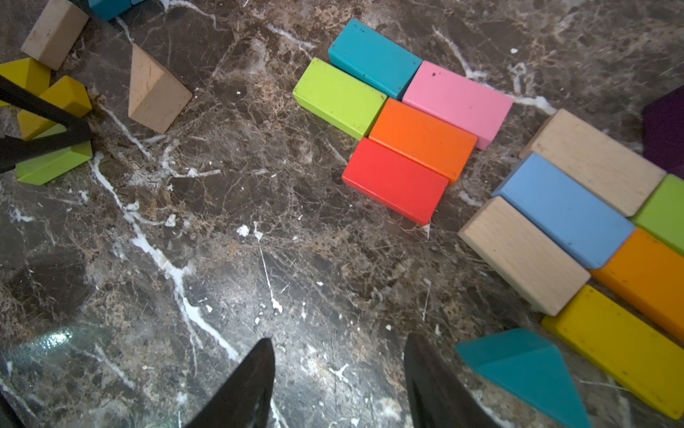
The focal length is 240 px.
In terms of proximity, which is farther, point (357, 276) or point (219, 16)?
point (219, 16)

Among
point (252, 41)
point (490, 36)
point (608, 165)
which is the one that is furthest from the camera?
point (252, 41)

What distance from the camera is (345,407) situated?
0.151 m

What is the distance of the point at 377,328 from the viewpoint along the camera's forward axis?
0.503ft

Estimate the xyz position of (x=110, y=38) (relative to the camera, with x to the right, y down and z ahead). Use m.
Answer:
(-0.221, -0.155, 0.228)

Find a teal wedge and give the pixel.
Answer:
(526, 370)

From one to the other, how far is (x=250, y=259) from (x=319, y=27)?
17.6cm

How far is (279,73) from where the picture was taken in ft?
0.623

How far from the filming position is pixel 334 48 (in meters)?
0.167

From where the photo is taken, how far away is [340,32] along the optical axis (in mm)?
185

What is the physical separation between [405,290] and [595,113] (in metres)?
0.157

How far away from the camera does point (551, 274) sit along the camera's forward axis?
12.9 cm

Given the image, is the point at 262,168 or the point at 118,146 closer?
the point at 262,168

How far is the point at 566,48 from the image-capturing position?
157 mm

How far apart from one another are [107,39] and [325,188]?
25.9 cm

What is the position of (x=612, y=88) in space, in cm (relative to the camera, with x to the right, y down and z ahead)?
(16.9, -7.2, 14.9)

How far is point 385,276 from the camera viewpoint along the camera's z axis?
15.7cm

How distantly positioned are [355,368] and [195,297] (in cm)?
12.5
